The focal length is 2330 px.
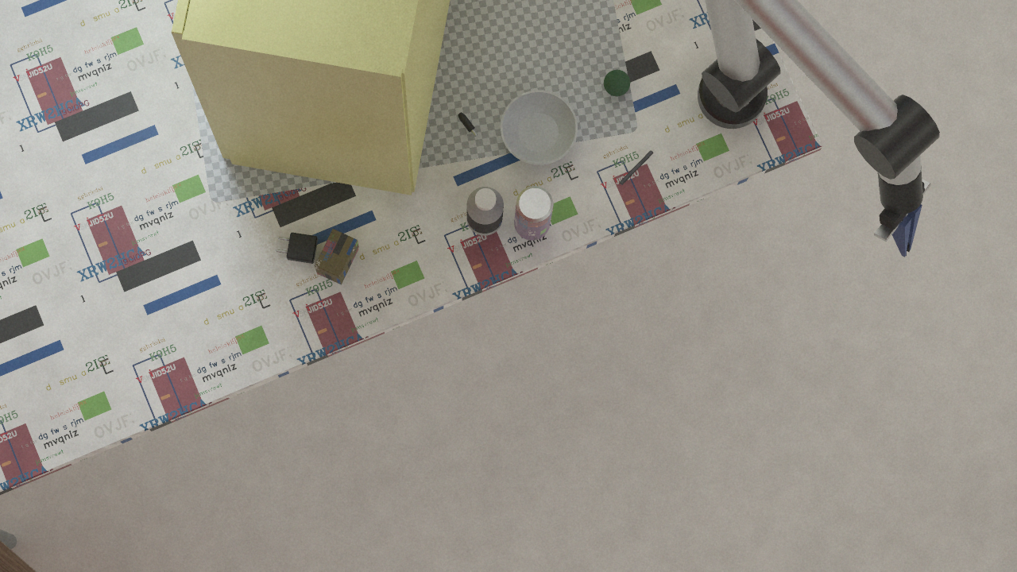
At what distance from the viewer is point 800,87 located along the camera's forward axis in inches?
169.88

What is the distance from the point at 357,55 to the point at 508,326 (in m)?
1.44

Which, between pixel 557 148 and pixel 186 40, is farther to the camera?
pixel 557 148

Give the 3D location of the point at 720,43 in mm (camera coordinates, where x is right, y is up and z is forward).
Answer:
(294, 337, 3242)

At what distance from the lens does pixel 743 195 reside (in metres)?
4.28

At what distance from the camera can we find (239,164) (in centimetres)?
345.3

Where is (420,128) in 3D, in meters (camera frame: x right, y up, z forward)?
(-0.126, 0.226, 3.341)

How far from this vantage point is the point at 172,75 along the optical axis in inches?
137.07

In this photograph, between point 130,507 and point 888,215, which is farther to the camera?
point 130,507

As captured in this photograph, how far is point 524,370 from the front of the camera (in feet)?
13.80

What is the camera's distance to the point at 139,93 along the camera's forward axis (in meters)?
3.48

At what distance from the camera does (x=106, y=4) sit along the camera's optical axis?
11.484ft

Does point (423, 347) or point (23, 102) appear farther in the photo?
point (423, 347)

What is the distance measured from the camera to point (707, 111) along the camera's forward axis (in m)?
3.46

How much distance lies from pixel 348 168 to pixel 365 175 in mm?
36

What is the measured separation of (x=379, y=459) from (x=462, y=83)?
0.93m

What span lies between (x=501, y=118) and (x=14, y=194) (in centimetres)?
72.8
